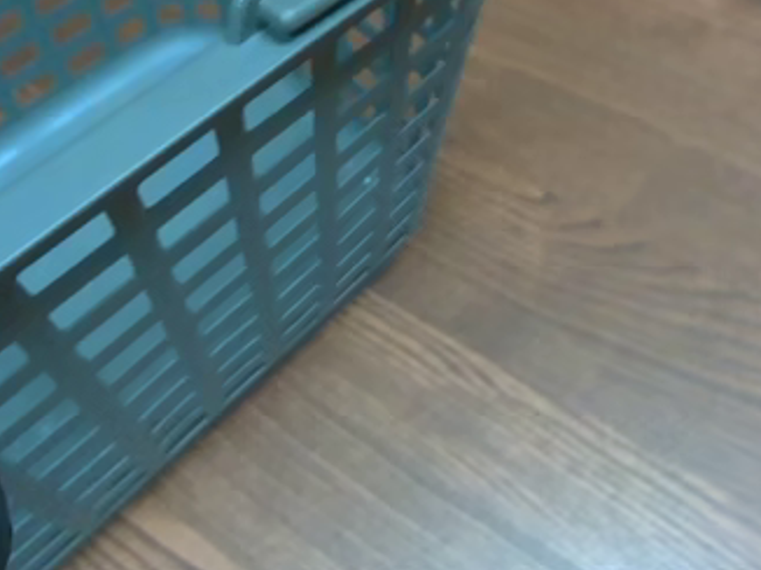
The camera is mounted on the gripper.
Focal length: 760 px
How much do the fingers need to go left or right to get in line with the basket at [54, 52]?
Left by 8.0 inches.
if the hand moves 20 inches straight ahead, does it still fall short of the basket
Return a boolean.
False
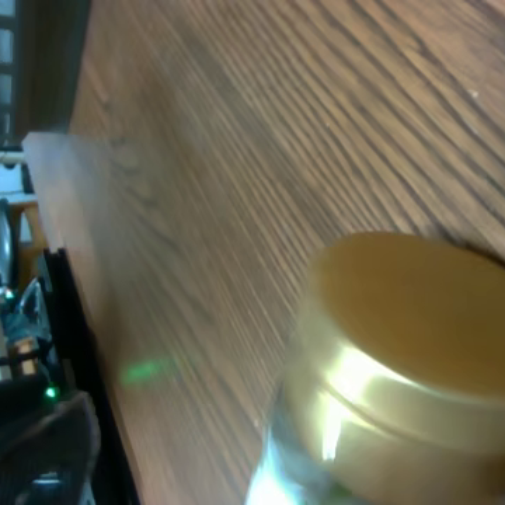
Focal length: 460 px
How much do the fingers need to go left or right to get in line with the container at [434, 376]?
Right by 0.8 inches.
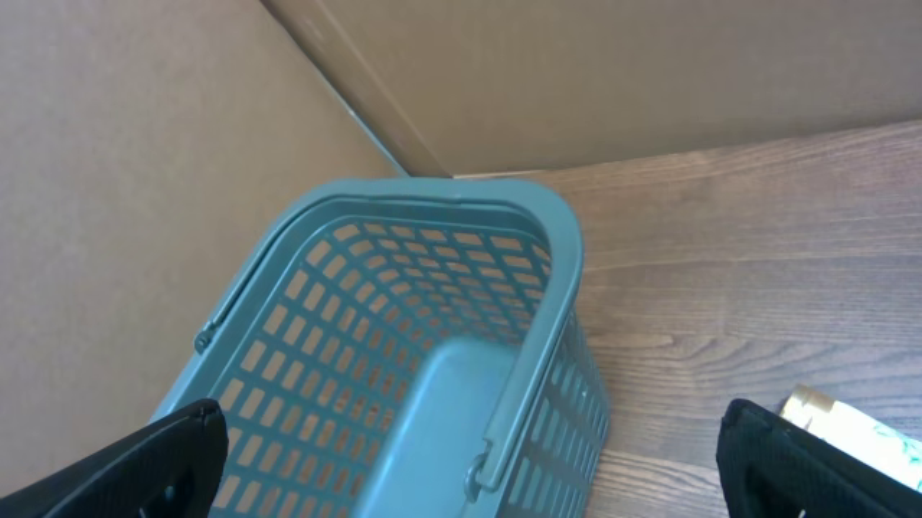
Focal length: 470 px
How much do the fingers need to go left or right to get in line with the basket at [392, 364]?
Left by 3.1 inches.
